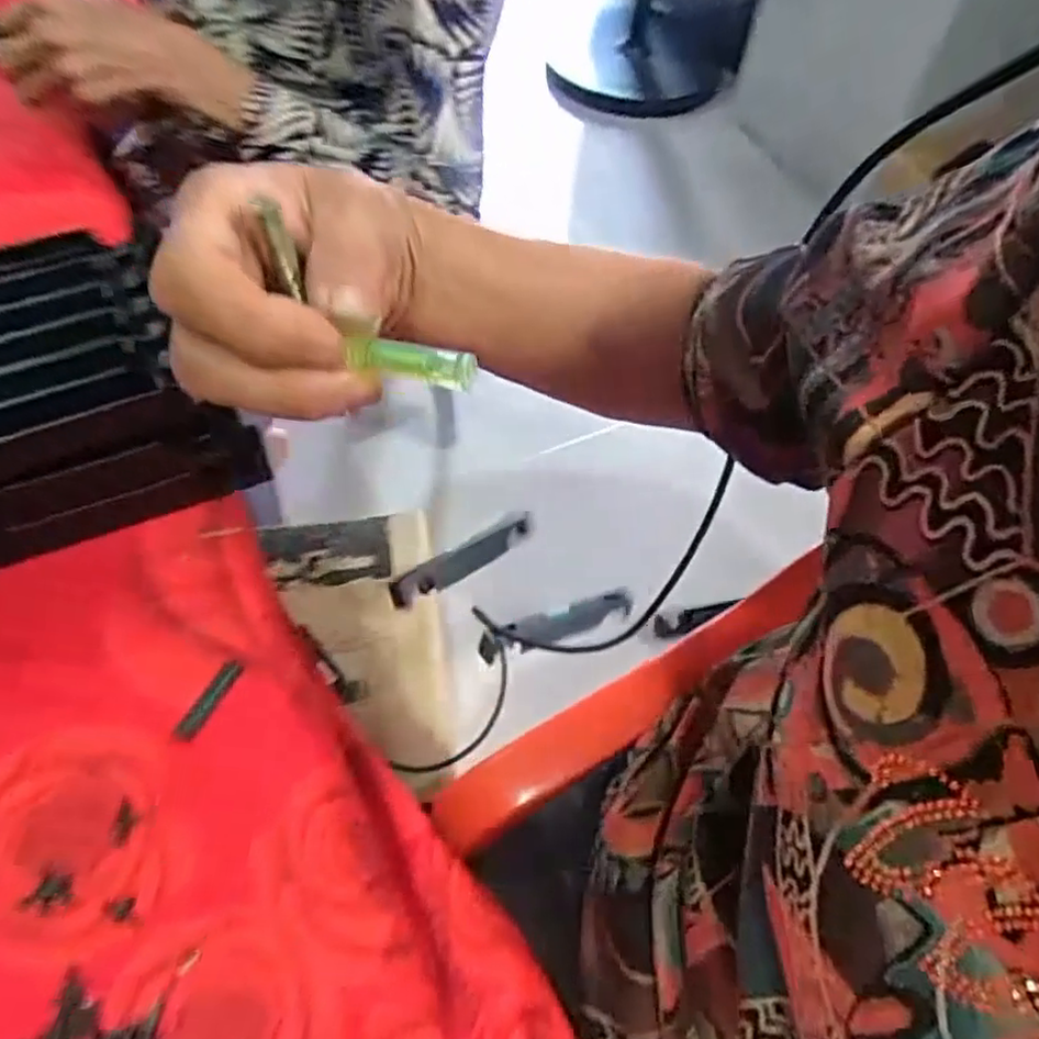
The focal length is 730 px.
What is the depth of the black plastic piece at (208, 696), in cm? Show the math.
Edges: (239, 661), (179, 741)
Real size: about 5.2 cm
Apparent size = sqrt((239 - 179)^2 + (741 - 661)^2) = 100 px
Depth = focal length * real size / apparent size = 730 * 5.2 / 100 = 38.0 cm
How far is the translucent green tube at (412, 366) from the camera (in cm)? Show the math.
Edges: (347, 351), (475, 374)
Real size: about 3.4 cm
Apparent size = sqrt((475 - 347)^2 + (374 - 351)^2) = 130 px
Depth = focal length * real size / apparent size = 730 * 3.4 / 130 = 19.1 cm
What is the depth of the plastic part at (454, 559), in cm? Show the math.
Edges: (391, 599), (531, 523)
Real size: about 16.9 cm
Apparent size = sqrt((531 - 391)^2 + (599 - 523)^2) = 159 px
Depth = focal length * real size / apparent size = 730 * 16.9 / 159 = 77.6 cm
